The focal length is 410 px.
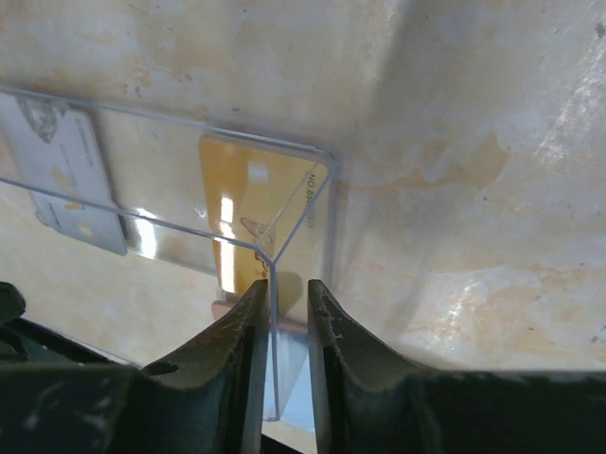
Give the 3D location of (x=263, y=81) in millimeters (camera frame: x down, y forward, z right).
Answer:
(-52, 148, -14)

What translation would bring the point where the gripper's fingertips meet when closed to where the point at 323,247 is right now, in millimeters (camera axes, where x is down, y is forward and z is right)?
(-12, 36, 14)

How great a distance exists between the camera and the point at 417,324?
0.19 metres

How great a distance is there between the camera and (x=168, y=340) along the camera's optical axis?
29.5 cm

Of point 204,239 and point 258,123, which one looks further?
point 204,239

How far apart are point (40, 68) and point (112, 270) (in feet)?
0.43

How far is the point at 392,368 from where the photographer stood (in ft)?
0.24

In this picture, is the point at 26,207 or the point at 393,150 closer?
the point at 393,150

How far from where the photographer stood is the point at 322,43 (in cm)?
13.3

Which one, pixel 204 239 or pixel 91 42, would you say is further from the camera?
pixel 204 239

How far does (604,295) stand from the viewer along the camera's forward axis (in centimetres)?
14.7

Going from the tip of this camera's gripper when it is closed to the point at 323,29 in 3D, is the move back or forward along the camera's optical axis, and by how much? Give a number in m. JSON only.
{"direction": "back", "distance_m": 0.019}

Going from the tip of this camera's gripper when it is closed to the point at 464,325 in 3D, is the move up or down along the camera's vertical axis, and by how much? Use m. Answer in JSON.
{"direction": "down", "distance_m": 0.022}

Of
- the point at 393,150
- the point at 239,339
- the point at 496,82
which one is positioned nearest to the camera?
the point at 239,339

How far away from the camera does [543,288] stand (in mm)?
155

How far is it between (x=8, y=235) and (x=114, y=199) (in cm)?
13.7

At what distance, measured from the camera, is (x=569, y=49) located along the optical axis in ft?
0.36

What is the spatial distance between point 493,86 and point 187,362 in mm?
113

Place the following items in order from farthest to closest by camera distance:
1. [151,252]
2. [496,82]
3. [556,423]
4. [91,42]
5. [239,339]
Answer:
[151,252] → [91,42] → [496,82] → [239,339] → [556,423]

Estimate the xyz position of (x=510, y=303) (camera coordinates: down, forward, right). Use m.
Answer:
(0.031, 0.164, 0.084)

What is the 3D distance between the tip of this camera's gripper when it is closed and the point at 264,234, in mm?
37

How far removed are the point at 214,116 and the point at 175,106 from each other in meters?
0.02

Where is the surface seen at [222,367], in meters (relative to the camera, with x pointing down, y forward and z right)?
(0.024, 0.070, -0.014)

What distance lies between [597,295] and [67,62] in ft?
0.76

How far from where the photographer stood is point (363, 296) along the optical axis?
0.19 meters

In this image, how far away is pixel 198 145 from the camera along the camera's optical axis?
17.4 centimetres

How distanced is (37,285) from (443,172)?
1.068 feet
